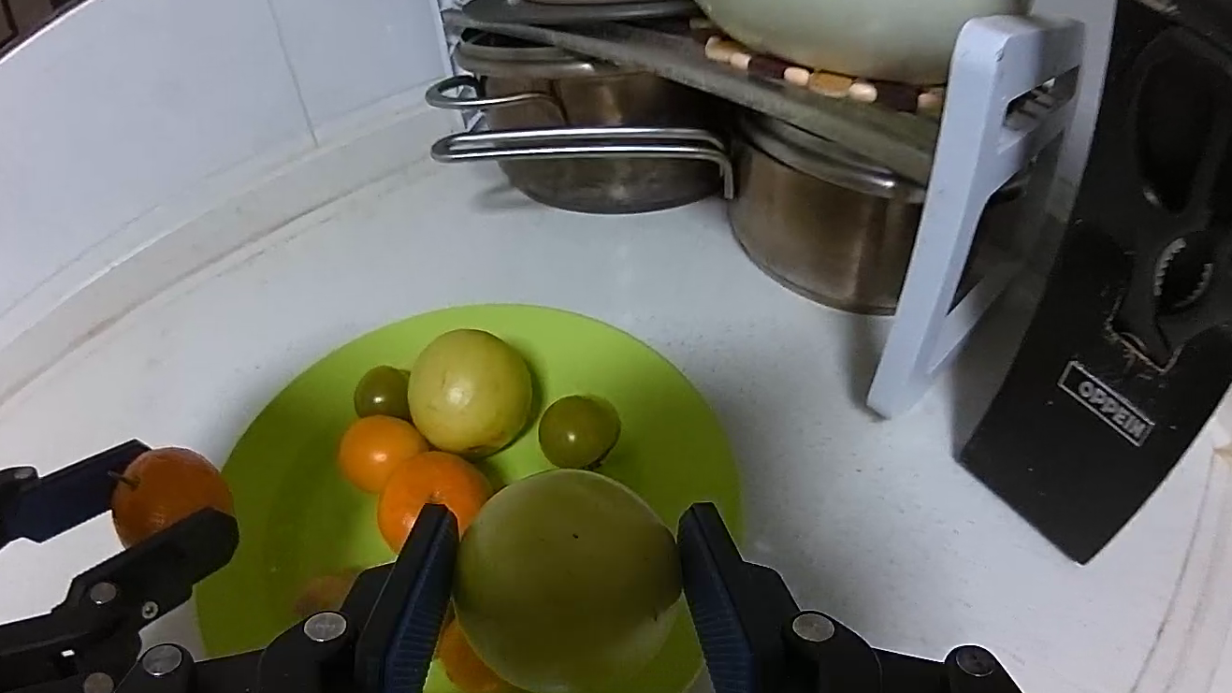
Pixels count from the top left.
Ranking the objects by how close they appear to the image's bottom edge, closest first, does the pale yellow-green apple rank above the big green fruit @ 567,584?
No
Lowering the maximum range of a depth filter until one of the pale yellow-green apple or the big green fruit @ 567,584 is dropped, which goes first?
The pale yellow-green apple
